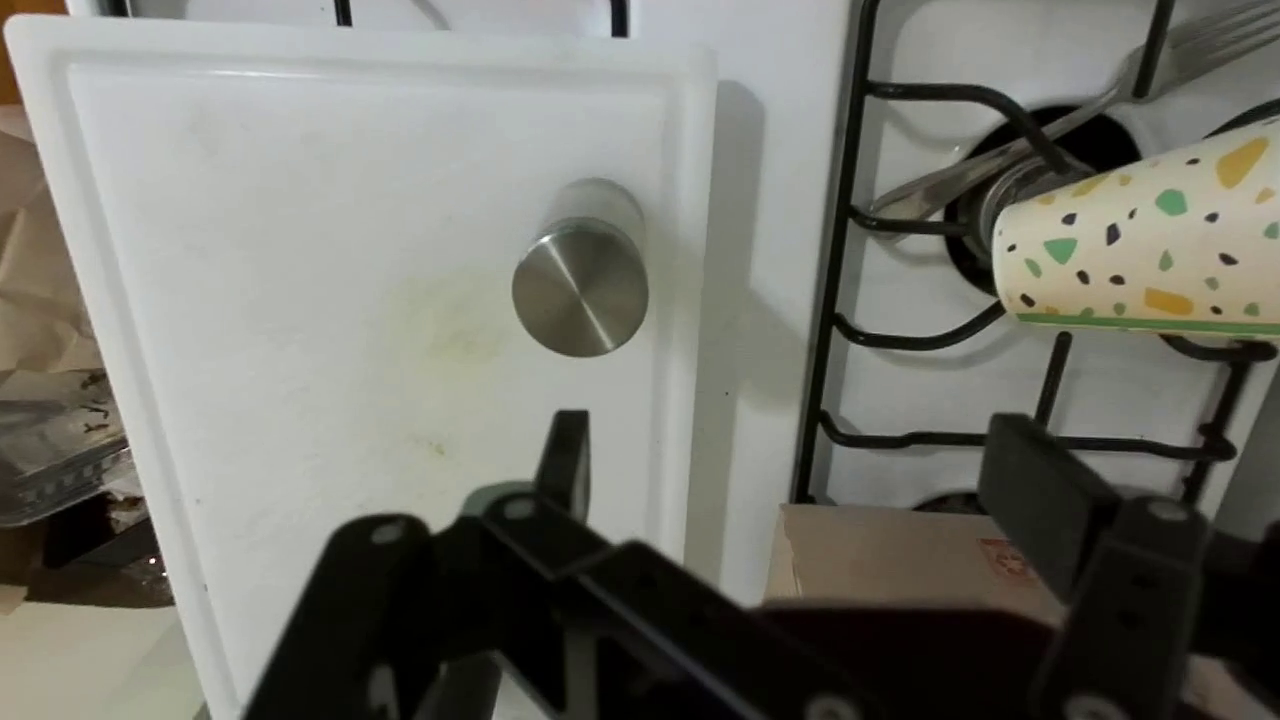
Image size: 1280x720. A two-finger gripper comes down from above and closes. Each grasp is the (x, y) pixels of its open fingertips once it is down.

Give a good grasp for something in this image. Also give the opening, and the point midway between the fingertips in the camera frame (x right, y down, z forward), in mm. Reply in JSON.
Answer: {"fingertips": [[497, 241], [676, 292]], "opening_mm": 66, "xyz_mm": [-21, -34, 263]}

